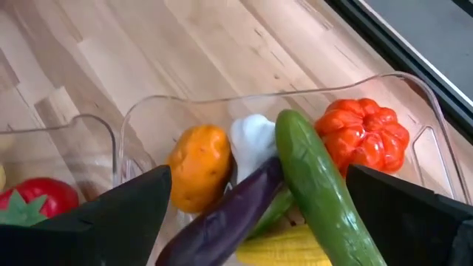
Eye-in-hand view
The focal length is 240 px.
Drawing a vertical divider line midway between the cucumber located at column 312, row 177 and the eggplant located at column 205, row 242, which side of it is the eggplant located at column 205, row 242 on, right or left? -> left
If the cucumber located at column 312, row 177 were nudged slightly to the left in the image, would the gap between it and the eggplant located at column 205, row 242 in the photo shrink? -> yes
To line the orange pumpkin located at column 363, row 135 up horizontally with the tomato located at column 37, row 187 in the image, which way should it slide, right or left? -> left
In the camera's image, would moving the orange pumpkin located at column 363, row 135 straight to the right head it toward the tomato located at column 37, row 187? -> no
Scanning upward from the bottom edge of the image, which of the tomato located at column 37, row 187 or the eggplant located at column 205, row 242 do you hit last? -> the tomato
